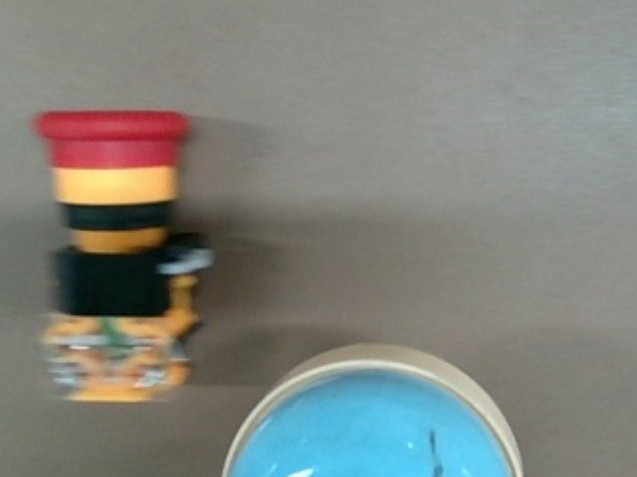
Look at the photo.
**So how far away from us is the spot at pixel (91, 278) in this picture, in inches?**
8.1 in

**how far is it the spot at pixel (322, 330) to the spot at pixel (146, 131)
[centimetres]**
7.6 cm

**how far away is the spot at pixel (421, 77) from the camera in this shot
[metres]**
0.218 m

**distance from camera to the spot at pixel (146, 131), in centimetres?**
19.9 cm

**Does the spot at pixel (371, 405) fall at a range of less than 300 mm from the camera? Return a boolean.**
true

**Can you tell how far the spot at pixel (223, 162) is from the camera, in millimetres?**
227 mm

